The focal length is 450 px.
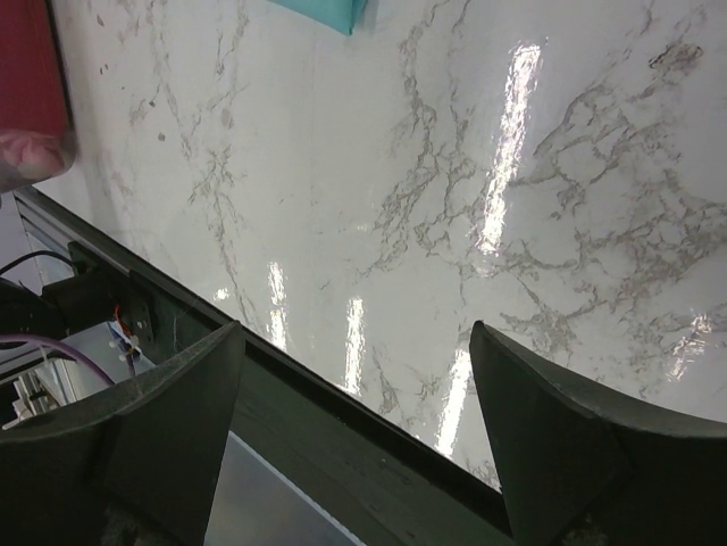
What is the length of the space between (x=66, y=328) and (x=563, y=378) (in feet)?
1.735

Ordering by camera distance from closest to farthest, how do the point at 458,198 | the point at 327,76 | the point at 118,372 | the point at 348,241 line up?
the point at 458,198 < the point at 327,76 < the point at 348,241 < the point at 118,372

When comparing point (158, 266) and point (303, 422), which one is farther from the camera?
point (158, 266)

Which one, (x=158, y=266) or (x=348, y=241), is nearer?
(x=348, y=241)

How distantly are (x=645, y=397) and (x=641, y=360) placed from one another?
0.058 ft

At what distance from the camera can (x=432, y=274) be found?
231 millimetres

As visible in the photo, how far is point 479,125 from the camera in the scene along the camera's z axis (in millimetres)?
188

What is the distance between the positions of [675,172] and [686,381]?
0.267 ft

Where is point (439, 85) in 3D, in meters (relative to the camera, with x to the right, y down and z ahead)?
(0.034, -0.082, 0.193)

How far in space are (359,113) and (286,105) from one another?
0.176 ft

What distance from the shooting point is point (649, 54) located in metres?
0.144

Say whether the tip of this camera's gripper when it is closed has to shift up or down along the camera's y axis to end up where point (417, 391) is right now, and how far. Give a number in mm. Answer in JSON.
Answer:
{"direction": "down", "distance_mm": 50}

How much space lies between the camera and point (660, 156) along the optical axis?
15.2 cm

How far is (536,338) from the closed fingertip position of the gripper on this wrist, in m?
0.101

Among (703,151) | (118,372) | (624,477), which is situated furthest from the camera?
(118,372)

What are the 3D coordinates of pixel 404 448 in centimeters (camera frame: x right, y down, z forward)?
(2.9, 11.7, 29.8)

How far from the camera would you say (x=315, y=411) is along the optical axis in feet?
1.138

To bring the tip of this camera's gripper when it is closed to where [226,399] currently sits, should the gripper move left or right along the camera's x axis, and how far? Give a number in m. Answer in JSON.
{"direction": "left", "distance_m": 0.038}

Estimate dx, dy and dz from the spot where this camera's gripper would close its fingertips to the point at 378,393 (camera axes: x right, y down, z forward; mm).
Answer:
(13, 57, 143)

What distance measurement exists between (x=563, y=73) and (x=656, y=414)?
132mm

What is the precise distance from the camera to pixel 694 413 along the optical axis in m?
0.173

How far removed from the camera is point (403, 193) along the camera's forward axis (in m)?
0.225

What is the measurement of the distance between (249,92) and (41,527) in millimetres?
258

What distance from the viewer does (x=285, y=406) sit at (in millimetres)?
371

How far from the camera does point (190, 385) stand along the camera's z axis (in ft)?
0.338

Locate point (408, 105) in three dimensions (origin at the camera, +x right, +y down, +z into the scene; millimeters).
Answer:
(22, -78, 206)

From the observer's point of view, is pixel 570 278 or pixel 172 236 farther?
pixel 172 236
